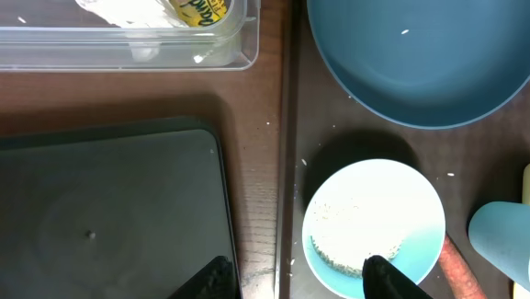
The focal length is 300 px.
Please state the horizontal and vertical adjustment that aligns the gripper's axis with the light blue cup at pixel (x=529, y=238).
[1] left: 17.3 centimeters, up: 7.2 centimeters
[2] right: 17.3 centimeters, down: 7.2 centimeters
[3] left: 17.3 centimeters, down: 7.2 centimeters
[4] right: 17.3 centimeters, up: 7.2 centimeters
2
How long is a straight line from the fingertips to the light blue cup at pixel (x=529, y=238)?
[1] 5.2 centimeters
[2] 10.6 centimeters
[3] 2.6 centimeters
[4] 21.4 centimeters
4
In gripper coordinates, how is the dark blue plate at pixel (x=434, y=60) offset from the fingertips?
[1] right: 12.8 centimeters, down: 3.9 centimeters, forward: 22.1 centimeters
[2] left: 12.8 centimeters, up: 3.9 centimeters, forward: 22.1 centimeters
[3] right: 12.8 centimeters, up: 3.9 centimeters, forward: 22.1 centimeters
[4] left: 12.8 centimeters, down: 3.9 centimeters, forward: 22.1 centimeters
3
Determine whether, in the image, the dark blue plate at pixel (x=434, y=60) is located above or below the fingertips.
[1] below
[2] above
2
